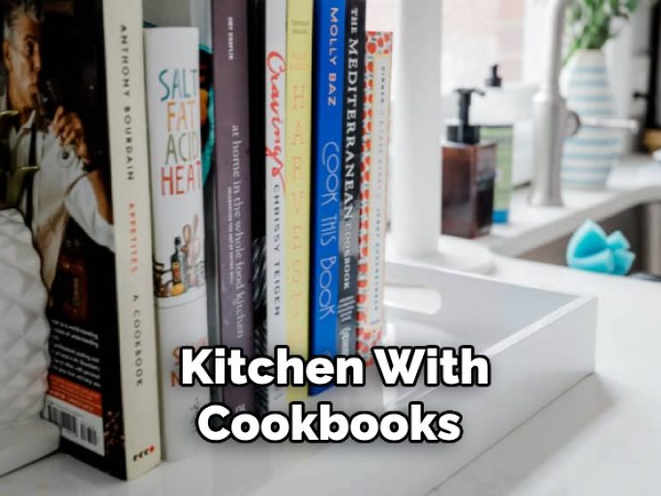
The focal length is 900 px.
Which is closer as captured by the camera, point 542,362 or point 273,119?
point 273,119

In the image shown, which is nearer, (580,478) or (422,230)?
(580,478)

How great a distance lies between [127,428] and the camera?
480 mm

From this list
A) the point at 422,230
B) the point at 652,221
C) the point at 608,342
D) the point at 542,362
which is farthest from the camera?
the point at 652,221

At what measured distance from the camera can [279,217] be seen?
543 millimetres

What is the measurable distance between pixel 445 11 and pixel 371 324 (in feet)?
3.88

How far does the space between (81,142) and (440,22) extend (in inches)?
24.9

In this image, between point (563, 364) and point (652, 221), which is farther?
point (652, 221)

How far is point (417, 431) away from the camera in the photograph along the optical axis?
0.57 metres

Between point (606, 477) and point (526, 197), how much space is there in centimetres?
102

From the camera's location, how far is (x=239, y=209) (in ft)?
1.72

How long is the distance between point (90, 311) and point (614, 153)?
4.38ft

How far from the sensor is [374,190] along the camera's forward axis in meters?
0.62

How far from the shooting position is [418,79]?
993 mm

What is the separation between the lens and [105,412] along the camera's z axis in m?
0.48

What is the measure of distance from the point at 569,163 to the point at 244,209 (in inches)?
47.1

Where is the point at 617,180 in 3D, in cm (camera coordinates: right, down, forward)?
(55, -13, 175)

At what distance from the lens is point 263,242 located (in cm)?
54

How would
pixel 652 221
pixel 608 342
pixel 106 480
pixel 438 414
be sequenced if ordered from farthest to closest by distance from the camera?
pixel 652 221
pixel 608 342
pixel 438 414
pixel 106 480

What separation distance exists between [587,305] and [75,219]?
17.2 inches

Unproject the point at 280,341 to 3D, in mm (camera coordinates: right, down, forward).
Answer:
(-32, 59, 566)

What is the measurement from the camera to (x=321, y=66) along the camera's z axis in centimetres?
55

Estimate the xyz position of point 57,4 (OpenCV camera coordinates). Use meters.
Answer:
(-0.14, -0.12, 0.45)
